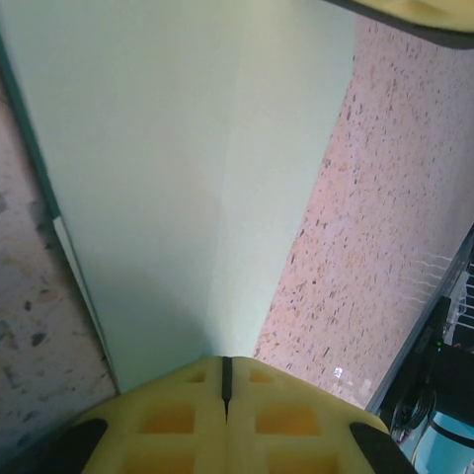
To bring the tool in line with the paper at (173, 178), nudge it left.
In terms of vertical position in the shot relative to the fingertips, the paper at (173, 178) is further up.
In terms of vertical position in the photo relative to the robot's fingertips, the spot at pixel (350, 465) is further down.
